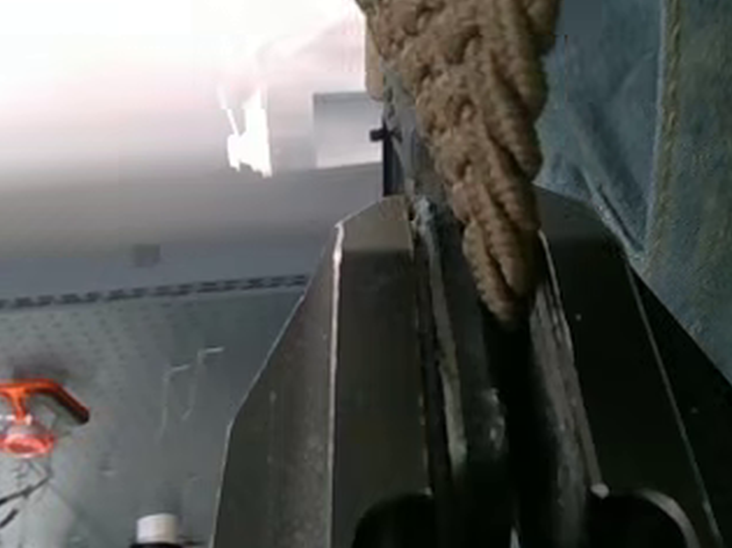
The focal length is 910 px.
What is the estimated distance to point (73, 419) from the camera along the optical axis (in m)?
1.042

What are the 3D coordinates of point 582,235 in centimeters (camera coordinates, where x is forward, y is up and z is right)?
(7.2, 0.3, 1.7)

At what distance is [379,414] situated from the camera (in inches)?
2.41

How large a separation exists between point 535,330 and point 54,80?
2.756 feet

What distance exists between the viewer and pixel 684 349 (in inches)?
2.55

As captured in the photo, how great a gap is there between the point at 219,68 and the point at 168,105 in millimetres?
65

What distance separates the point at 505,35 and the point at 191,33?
0.796 meters

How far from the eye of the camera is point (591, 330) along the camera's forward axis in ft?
0.212

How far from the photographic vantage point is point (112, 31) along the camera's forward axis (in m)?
0.801

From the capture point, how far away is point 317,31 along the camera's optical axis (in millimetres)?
830

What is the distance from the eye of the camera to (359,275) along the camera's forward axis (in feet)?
0.227

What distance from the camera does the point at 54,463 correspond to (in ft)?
3.770

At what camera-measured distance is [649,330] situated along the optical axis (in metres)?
0.065

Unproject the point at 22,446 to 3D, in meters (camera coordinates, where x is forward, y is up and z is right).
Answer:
(1.078, -0.197, -0.394)

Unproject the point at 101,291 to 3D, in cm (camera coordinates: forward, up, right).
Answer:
(91.2, -1.6, -25.9)
